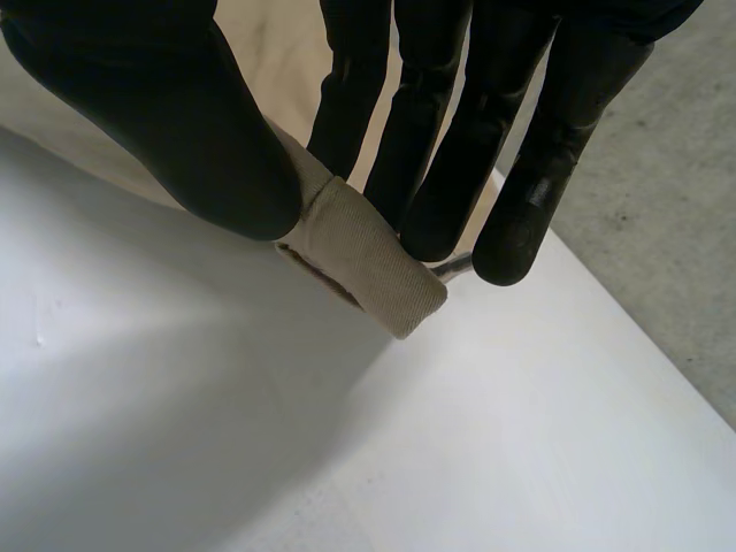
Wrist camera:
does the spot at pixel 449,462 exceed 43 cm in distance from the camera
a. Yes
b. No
b.
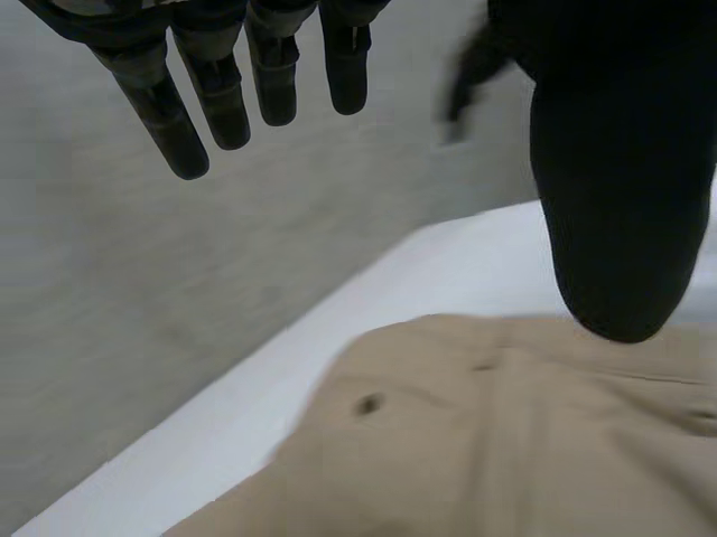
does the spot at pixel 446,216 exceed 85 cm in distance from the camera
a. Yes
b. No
a.
